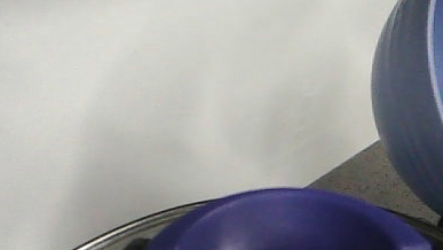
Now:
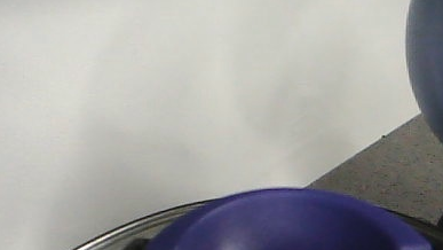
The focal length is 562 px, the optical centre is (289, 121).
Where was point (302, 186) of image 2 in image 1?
[302, 186]
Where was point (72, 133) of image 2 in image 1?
[73, 133]
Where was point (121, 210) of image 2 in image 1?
[122, 210]
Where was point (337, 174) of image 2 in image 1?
[336, 175]
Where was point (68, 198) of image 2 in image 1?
[68, 198]
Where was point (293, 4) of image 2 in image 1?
[292, 4]
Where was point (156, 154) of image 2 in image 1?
[156, 154]
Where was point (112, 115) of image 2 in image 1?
[113, 115]
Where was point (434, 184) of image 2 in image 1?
hidden
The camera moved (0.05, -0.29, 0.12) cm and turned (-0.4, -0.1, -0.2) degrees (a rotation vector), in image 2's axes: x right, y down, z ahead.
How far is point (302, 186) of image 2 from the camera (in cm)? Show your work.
Match in image 1: (302, 186)
Lens distortion: small
Corrected for the turn = (302, 186) rotated by (0.4, 0.1, 0.2) degrees = (303, 182)
Parallax in y = 182 - 186 = -4 px, too small to triangulate
Depth by eye ≈ 54.7 cm
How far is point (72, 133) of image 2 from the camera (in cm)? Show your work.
Match in image 1: (73, 133)
Lens distortion: small
Corrected for the turn = (73, 133) rotated by (0.4, 0.1, 0.2) degrees = (74, 128)
Parallax in y = 128 - 133 = -5 px, too small to triangulate
Depth by eye ≈ 33.1 cm
